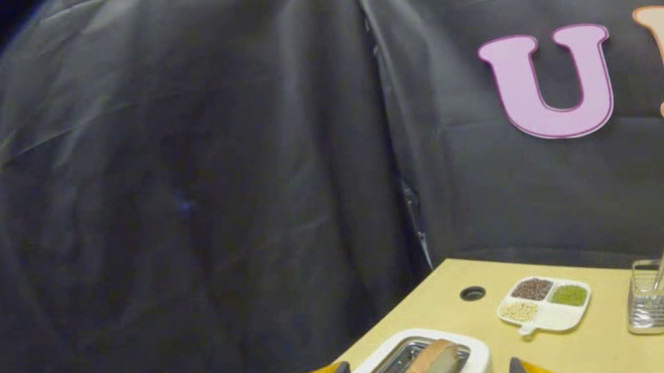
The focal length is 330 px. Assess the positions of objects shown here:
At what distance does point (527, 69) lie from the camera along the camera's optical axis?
66.3cm

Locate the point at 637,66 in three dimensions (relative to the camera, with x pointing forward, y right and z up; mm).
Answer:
(444, 617, 362)

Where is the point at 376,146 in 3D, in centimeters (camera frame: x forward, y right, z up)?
(90.3, 11.9, 12.9)

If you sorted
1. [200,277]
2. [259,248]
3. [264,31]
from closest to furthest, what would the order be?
[200,277]
[259,248]
[264,31]

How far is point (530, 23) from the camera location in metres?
0.61

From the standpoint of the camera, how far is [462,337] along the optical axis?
0.901 feet

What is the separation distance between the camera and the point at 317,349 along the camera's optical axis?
2.252ft

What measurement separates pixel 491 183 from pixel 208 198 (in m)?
0.71

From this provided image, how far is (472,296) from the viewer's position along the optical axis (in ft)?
2.03

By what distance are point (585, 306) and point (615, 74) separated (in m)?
0.60

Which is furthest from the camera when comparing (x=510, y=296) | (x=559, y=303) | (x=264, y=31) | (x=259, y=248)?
(x=264, y=31)

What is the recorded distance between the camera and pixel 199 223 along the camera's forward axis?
642 millimetres

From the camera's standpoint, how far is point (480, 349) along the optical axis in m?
0.24

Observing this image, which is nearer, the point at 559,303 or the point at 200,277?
the point at 559,303

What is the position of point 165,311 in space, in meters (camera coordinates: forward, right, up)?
(0.562, -0.363, -0.256)

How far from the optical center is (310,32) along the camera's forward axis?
83.9 centimetres

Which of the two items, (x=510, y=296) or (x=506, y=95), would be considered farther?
(x=506, y=95)

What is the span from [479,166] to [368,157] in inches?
11.96

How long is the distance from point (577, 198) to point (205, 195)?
2.831 feet

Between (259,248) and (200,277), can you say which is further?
(259,248)

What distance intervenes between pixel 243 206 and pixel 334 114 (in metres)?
0.36

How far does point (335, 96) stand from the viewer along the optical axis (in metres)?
0.86

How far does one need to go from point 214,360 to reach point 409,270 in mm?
612
